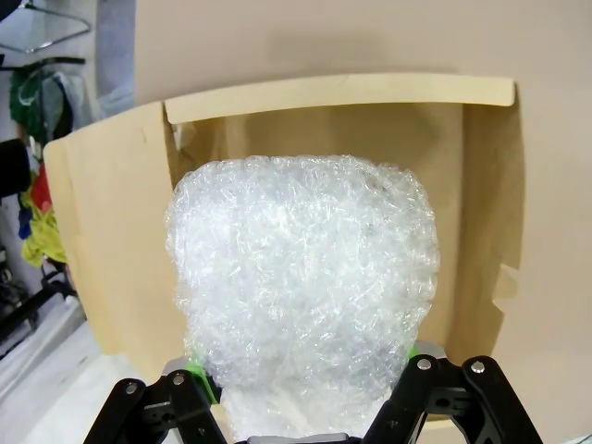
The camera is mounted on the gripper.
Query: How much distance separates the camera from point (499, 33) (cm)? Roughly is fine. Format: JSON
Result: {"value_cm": 19}
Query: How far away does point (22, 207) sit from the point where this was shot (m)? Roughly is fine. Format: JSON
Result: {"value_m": 1.13}
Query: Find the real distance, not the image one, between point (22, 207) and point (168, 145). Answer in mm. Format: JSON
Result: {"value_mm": 1504}
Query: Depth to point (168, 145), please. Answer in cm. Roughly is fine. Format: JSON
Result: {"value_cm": 17}
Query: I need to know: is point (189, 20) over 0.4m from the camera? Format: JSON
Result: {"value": false}
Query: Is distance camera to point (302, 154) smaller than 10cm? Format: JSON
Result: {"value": false}
